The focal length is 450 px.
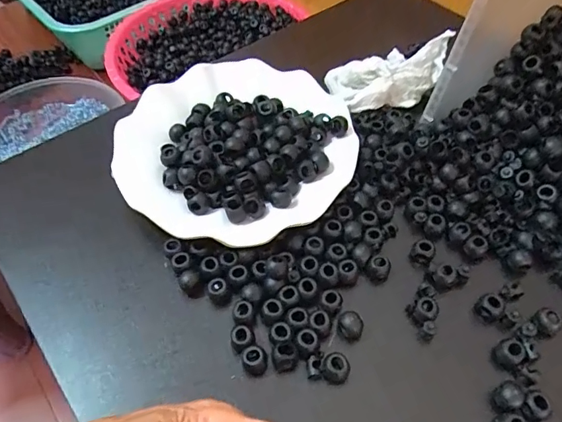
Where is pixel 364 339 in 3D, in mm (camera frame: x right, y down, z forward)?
(53, 81, 285)

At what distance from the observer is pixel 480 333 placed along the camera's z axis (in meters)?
0.287

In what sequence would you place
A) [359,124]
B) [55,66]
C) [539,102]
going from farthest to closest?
[55,66]
[359,124]
[539,102]

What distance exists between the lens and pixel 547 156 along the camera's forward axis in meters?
0.305

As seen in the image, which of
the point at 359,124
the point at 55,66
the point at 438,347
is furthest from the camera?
the point at 55,66

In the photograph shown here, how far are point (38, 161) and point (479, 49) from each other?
14.35 inches

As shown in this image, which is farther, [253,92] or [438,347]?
[253,92]

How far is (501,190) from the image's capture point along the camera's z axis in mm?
318

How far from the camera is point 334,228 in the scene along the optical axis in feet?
1.035

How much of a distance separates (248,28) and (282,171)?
43.9 centimetres

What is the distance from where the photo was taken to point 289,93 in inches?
15.05

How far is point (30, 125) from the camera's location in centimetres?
70.9

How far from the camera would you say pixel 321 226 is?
1.031 feet

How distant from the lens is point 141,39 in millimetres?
723

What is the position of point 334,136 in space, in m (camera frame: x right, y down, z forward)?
(0.042, -0.058, 0.351)

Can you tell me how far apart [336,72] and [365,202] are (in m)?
0.141

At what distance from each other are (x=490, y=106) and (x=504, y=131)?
22 millimetres

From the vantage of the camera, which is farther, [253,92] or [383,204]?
[253,92]

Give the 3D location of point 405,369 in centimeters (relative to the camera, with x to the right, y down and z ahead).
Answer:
(7.6, 9.7, 27.8)

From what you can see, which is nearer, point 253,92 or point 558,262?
point 558,262

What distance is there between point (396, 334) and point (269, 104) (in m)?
0.201

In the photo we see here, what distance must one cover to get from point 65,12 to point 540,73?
0.846m

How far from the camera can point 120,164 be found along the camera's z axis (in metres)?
0.339
